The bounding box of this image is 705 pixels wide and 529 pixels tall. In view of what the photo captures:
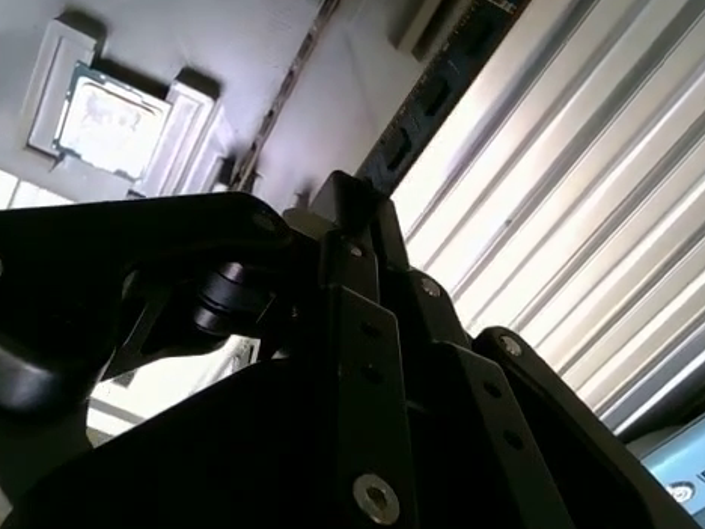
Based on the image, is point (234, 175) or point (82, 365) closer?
point (82, 365)

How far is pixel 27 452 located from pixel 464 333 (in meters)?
0.076

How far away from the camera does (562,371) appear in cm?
32.3

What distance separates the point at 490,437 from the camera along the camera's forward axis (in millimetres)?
80

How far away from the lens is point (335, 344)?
84mm

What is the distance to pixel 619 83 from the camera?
0.246m

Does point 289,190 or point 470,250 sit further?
point 470,250

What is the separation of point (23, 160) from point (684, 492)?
1.169 ft

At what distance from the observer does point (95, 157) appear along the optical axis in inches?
8.95

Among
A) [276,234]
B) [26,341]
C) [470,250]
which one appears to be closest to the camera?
[26,341]

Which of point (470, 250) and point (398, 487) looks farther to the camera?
point (470, 250)

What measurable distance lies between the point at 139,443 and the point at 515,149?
0.223m

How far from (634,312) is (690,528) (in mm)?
238

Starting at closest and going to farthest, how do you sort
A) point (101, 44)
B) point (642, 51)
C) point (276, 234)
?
point (276, 234)
point (101, 44)
point (642, 51)

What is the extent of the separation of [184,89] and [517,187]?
14.8cm

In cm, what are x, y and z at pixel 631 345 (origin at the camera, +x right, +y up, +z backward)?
(14.6, -4.2, -31.9)

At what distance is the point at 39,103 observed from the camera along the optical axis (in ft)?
0.708

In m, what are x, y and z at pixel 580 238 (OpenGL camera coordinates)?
(0.106, 0.012, -0.282)

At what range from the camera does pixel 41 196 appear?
0.825ft

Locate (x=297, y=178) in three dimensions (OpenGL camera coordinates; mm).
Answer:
(-23, 36, -248)

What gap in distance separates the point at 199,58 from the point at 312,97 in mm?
46

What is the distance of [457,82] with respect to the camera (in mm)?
138

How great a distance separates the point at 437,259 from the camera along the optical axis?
28.2cm
